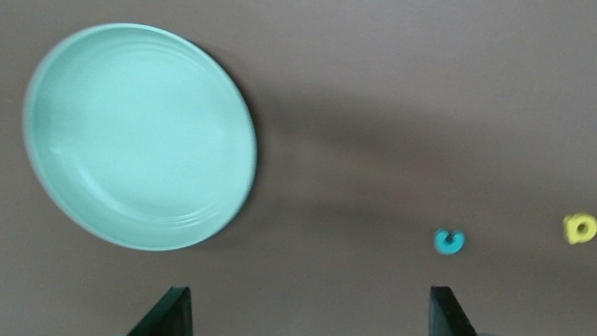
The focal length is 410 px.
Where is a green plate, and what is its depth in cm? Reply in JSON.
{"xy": [140, 137], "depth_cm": 36.1}
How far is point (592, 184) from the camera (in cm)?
34.8
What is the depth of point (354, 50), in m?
0.335
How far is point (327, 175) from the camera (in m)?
0.363
